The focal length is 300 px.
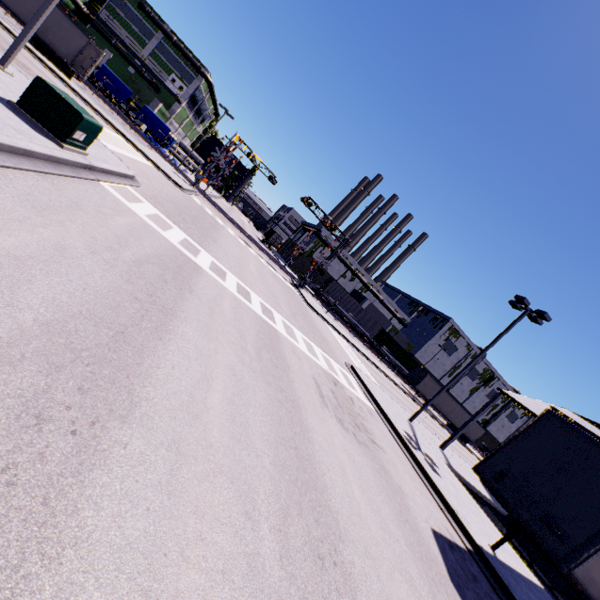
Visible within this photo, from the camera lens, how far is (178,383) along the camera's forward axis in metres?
4.60

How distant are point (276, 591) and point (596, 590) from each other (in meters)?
8.52

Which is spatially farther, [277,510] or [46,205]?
[46,205]

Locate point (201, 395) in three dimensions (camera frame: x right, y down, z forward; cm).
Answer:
(-158, 152, 482)

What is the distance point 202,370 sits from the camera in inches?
213

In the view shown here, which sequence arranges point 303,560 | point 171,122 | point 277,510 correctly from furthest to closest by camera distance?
1. point 171,122
2. point 277,510
3. point 303,560

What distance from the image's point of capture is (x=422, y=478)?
11012mm

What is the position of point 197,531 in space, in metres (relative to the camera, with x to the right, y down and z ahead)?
(-1.02, 2.30, 2.99)

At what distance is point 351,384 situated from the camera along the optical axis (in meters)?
15.2

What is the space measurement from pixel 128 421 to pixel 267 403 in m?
3.36

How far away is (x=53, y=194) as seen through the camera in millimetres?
6417

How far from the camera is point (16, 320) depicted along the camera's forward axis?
330cm

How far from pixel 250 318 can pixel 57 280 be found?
254 inches

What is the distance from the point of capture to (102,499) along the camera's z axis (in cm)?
257

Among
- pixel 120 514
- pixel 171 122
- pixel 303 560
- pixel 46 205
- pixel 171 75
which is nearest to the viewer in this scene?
pixel 120 514

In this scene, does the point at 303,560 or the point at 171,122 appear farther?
the point at 171,122

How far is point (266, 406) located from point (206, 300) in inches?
149

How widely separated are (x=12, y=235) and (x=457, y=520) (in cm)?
1344

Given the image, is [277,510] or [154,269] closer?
[277,510]

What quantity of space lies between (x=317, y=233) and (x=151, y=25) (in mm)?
43111

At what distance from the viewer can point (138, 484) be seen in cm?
291

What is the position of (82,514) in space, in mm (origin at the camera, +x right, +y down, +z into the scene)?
(-1720, 1698, 2377)

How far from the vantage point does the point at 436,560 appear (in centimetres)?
664
